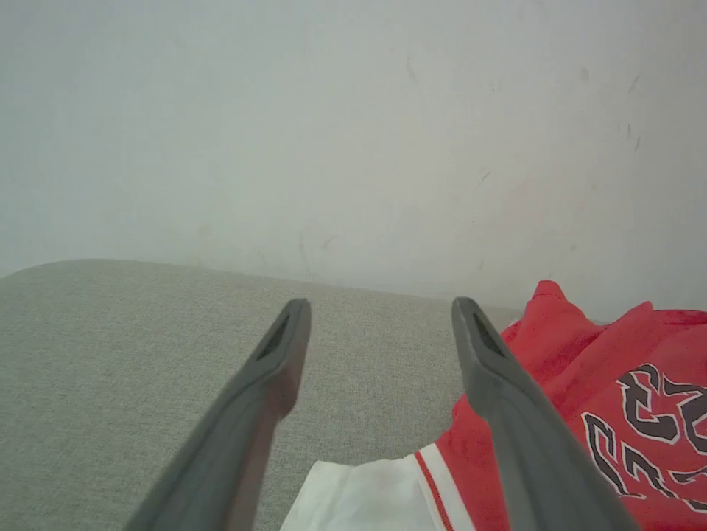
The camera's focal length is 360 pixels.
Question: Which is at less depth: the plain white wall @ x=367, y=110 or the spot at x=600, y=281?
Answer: the plain white wall @ x=367, y=110

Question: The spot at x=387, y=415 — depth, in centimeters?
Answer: 24.1 centimeters

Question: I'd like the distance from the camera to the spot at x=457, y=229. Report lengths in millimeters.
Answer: 508 millimeters

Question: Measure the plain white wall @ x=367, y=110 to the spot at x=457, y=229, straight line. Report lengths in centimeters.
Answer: 20.1 centimeters

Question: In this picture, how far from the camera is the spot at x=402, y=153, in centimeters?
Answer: 46.7 centimeters

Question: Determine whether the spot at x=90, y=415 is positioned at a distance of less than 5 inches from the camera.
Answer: nope

